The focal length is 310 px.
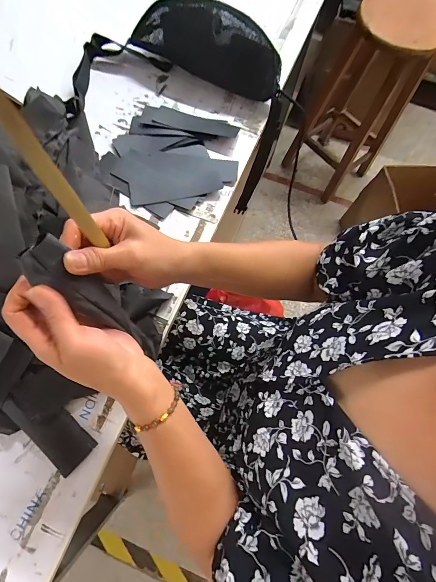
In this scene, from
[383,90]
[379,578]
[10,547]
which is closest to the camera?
[379,578]

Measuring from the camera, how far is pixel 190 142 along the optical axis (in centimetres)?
55.6

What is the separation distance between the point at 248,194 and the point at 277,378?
1.905ft

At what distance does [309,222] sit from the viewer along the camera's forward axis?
1.480 meters

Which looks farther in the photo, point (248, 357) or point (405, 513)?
point (248, 357)

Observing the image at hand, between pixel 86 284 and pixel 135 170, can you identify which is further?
pixel 135 170

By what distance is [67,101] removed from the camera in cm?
55.0

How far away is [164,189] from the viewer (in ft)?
1.669

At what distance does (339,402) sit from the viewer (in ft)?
0.857

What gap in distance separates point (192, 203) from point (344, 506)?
17.08 inches

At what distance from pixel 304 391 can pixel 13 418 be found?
0.341 metres

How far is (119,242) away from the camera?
28.5 centimetres

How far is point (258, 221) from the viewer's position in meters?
1.431

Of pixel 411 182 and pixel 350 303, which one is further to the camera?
pixel 411 182

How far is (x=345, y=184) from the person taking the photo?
5.230 feet

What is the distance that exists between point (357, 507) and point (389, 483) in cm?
3.0

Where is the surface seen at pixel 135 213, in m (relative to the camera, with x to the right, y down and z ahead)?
(-0.134, -0.123, 0.502)

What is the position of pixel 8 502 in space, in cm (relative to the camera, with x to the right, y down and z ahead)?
(-24.5, 24.6, 33.1)

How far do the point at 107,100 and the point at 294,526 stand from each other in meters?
0.685

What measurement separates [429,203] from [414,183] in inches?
5.63

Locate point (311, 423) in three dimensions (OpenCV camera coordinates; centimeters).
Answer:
(8.1, 11.8, 27.5)

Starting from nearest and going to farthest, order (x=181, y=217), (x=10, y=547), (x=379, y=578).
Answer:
(x=379, y=578) → (x=10, y=547) → (x=181, y=217)

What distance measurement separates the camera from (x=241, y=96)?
0.604m
